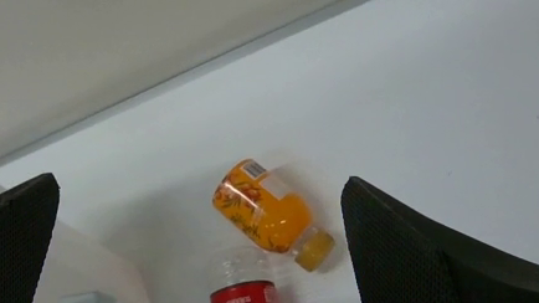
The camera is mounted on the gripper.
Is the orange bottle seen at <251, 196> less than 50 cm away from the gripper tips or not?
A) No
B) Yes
B)
